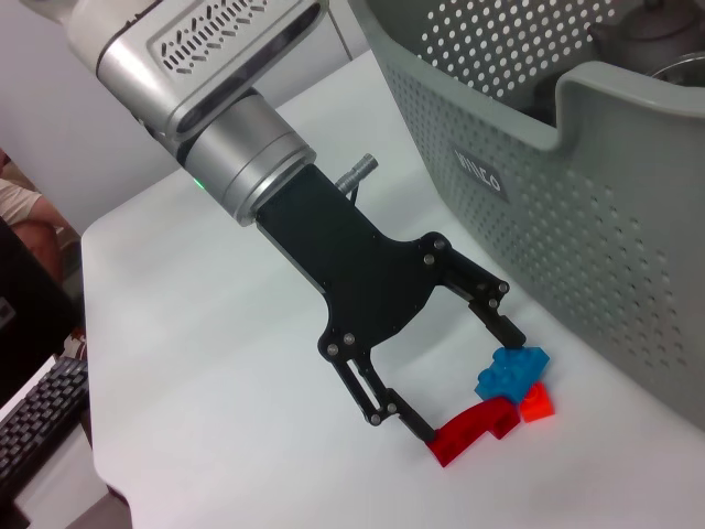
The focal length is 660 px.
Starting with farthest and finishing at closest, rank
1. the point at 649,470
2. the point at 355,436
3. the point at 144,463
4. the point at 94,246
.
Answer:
the point at 94,246, the point at 144,463, the point at 355,436, the point at 649,470

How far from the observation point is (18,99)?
2.348 feet

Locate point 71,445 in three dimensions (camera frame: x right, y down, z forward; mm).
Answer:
(-349, 215, 817)

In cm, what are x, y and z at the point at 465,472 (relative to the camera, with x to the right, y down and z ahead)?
(5.4, 10.3, 34.0)

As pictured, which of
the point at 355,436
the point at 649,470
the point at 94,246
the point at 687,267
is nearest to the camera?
the point at 687,267

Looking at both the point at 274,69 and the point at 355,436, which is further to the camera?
the point at 274,69

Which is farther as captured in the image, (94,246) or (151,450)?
(94,246)

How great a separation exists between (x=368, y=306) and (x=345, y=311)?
1.1 cm

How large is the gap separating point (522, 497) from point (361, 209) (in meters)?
0.285

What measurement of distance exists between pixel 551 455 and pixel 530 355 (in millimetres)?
52

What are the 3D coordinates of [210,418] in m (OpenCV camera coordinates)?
(-0.099, 0.100, 0.448)

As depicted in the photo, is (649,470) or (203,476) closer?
(649,470)

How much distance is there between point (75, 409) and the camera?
0.834 meters

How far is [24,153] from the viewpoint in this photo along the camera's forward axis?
0.751 meters

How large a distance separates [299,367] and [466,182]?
16.9cm

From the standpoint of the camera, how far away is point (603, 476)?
309mm

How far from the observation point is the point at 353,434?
1.270ft

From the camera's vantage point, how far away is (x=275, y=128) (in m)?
0.301

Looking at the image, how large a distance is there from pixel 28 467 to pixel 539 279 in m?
0.699

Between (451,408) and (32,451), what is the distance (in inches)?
24.90

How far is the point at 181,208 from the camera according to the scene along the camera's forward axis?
27.08 inches

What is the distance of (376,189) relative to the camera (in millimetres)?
557

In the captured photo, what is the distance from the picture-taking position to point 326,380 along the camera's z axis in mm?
426
